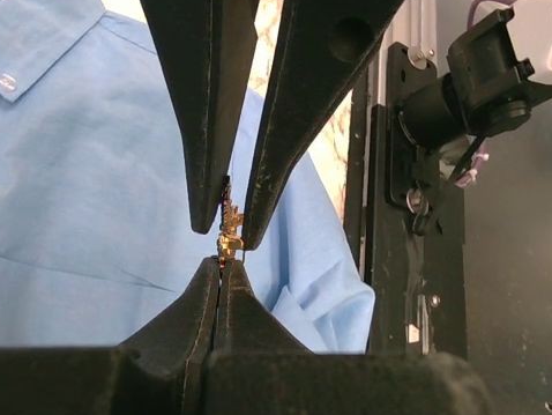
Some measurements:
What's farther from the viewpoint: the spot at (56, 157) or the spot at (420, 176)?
the spot at (420, 176)
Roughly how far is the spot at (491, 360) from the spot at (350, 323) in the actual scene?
8.1 inches
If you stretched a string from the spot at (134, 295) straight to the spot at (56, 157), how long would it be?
3.9 inches
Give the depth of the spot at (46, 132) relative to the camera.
10.9 inches
